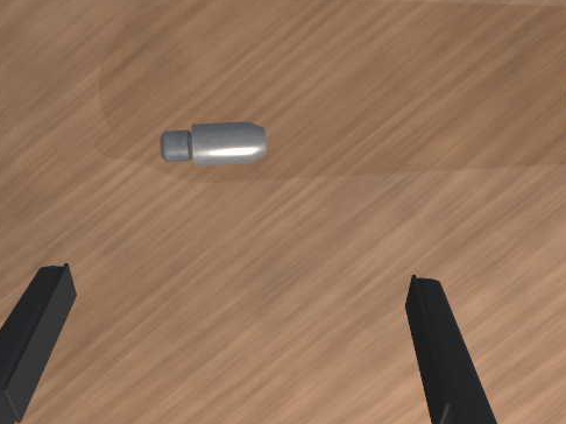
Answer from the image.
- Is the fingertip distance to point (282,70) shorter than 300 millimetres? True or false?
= true
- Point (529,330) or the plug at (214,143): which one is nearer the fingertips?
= plug at (214,143)
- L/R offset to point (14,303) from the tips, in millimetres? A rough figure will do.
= left by 116
